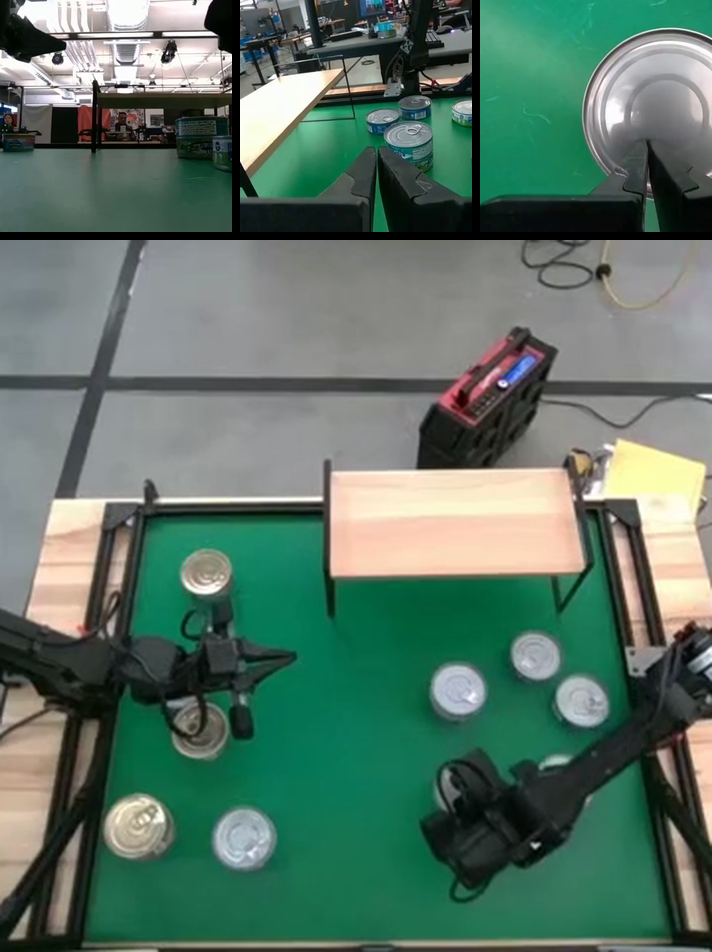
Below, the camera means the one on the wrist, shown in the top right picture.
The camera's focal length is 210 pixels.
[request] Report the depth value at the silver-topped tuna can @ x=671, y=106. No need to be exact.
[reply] 4 inches or so.
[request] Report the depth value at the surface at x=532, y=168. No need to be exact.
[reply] 5 inches or so.
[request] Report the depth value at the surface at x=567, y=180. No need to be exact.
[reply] 5 inches or so.
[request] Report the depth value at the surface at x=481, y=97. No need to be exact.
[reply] 5 inches or so.
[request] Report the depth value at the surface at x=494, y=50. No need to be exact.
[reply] 5 inches or so.
